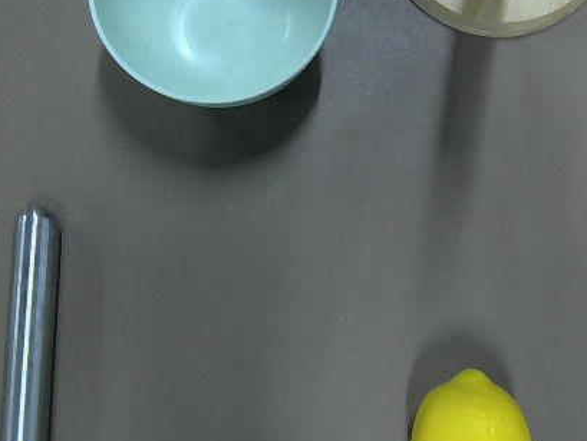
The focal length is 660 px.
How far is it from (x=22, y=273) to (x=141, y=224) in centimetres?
7.0

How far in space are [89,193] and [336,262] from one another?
0.503 ft

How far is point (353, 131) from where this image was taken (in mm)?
406

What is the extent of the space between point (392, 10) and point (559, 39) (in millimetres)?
106

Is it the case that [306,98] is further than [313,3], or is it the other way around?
[306,98]

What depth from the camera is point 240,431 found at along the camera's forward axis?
38.6 cm

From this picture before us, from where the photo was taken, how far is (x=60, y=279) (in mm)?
401

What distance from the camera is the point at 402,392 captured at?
0.386m

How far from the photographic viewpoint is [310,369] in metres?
0.389

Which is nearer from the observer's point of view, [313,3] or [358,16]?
[313,3]

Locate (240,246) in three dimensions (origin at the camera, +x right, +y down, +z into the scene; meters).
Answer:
(-0.032, 0.015, 0.400)

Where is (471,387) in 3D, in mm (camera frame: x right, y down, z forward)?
(93, 87, 340)

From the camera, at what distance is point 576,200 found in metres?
0.397

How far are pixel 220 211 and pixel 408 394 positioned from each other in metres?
0.156

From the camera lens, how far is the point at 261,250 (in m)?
0.399

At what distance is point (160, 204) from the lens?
0.404 metres

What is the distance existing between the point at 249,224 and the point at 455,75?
0.158 metres

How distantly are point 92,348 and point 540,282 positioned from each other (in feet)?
0.880

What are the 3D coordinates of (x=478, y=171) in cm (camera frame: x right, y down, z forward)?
(11.3, -3.0, 40.1)

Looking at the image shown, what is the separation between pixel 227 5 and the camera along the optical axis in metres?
0.413
